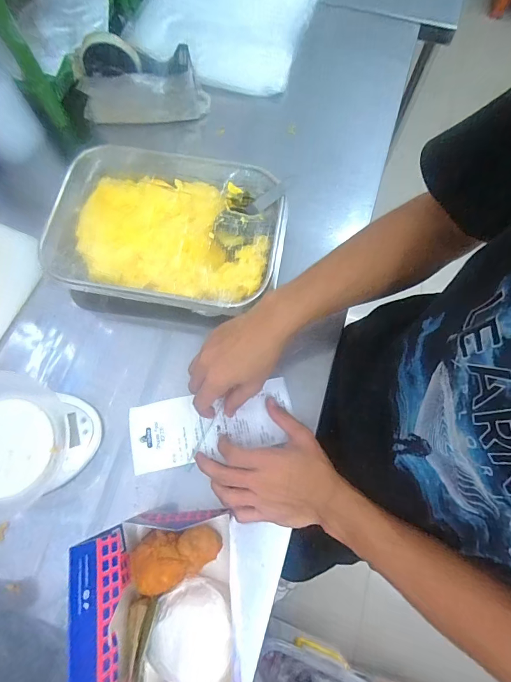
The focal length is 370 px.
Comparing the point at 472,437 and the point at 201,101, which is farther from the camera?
the point at 201,101

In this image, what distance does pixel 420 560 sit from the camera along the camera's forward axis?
1.070ft

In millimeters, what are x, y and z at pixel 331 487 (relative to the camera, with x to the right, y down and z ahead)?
(80, 155, 390)

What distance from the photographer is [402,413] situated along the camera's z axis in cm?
32.9

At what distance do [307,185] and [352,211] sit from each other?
0.266 meters

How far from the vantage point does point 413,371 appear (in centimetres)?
31.4

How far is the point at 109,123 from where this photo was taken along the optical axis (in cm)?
59.8

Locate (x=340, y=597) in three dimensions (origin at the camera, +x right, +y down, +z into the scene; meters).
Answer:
(0.249, 0.751, 1.081)

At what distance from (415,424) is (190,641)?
29.1cm

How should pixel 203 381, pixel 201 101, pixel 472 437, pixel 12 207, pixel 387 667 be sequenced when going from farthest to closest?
pixel 387 667 → pixel 12 207 → pixel 201 101 → pixel 203 381 → pixel 472 437

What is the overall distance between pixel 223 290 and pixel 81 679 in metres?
0.364

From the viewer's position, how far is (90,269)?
47.8 centimetres

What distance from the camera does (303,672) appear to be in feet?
2.639

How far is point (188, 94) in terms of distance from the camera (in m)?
0.567

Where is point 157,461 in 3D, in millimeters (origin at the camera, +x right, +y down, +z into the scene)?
(-116, 143, 436)

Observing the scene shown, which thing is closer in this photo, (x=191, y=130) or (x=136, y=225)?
(x=136, y=225)

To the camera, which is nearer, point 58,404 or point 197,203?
point 58,404

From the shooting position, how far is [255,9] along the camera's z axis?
2.118ft

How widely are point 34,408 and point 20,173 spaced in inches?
16.71

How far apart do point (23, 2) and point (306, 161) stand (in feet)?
2.486

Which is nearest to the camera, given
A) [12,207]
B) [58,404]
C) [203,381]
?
[203,381]

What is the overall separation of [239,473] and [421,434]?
0.650 ft

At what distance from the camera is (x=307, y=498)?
15.42 inches
